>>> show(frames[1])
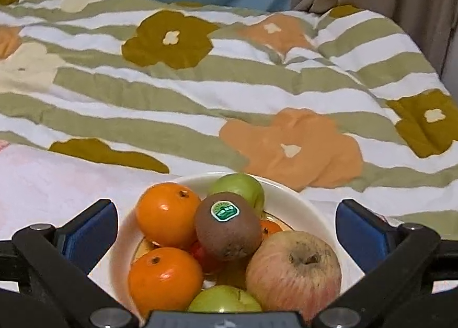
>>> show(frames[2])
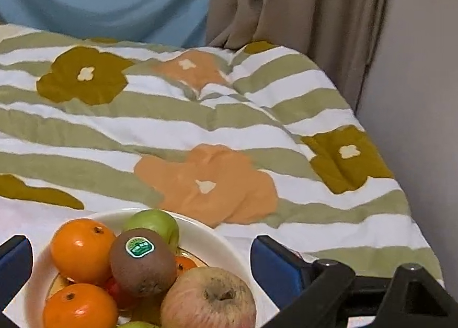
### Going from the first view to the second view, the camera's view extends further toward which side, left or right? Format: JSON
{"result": "right"}

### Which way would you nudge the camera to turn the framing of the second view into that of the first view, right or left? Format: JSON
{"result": "left"}

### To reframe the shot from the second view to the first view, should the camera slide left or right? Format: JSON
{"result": "left"}

